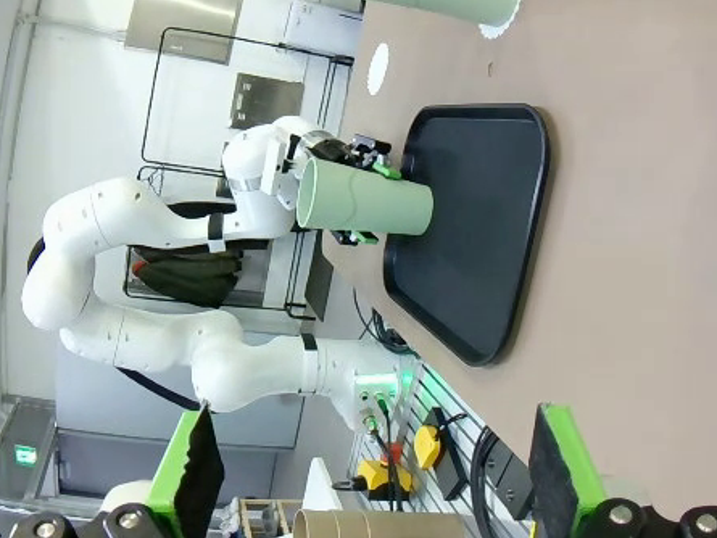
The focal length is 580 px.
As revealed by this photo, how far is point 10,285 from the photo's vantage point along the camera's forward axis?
3972mm

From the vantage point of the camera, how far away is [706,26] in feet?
1.091

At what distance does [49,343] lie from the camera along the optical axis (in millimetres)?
4169

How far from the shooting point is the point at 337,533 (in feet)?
2.469

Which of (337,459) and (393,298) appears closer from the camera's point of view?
(393,298)

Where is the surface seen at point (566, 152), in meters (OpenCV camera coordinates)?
(0.183, -0.103, 0.484)

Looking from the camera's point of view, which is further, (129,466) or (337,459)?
(129,466)

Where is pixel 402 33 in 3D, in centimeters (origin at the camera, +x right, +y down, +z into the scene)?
(7.2, -39.0, 90.7)

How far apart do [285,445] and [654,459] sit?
456.8 cm

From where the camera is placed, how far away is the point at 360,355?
108.3 cm

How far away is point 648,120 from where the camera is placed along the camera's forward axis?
38.9cm

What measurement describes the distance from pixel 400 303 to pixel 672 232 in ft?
1.457

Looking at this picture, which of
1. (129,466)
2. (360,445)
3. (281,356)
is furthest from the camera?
(129,466)

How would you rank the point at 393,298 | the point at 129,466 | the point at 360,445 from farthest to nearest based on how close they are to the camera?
the point at 129,466, the point at 360,445, the point at 393,298

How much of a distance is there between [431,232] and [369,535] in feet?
1.415

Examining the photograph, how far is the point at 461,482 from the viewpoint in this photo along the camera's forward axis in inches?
33.09

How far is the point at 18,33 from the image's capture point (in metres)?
3.324

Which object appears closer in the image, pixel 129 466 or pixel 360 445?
pixel 360 445

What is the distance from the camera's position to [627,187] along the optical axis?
407 mm

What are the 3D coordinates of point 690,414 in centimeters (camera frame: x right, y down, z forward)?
(21.4, 9.4, 32.6)

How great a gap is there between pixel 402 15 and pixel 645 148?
0.640m

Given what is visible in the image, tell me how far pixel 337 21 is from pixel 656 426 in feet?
13.782

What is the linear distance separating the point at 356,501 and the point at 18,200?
3862 millimetres
